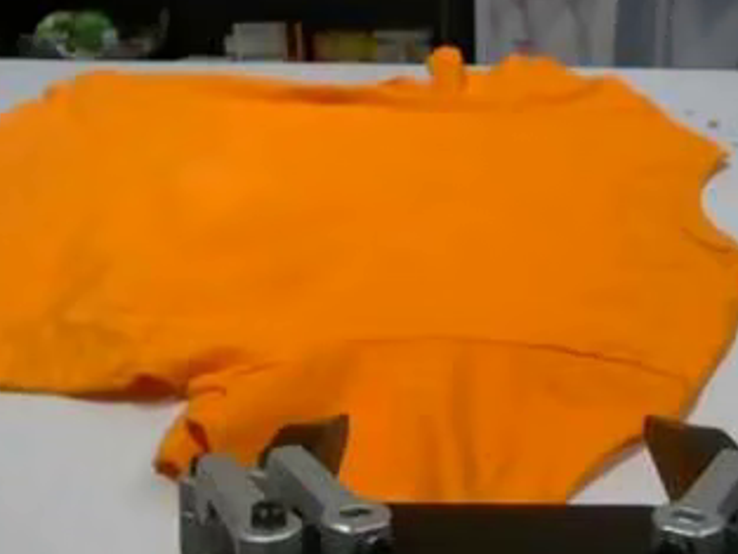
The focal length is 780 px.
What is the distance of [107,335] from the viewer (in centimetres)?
35.6

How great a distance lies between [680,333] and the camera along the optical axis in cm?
32.0

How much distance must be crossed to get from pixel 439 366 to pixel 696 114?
0.38 m

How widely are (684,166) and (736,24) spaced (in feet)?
5.16

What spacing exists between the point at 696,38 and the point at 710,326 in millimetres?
1740

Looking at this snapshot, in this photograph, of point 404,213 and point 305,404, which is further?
point 404,213

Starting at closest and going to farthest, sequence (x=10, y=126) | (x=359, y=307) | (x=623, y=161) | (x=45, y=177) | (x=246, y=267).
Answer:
(x=359, y=307) → (x=246, y=267) → (x=623, y=161) → (x=45, y=177) → (x=10, y=126)

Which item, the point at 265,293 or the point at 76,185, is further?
the point at 76,185

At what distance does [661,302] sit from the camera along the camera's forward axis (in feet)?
1.12

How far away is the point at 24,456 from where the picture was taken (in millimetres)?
297

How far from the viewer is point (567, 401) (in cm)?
28.4

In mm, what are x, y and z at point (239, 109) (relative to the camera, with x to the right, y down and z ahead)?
(-102, -134, 635)

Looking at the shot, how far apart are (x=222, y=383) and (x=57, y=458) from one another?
0.06 metres

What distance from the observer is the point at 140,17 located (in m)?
2.17

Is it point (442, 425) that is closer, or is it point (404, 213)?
point (442, 425)

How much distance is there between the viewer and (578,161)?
0.49 m

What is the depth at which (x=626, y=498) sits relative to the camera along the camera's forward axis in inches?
9.83

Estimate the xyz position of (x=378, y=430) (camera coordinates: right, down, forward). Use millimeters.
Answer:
(4, 53, 275)

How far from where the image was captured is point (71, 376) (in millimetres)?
334

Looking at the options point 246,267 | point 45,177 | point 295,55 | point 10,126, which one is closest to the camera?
point 246,267

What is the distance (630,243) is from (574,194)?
0.224ft

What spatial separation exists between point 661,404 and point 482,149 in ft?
0.92

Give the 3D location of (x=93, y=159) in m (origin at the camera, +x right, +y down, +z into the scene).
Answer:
(-0.187, -0.081, 0.557)
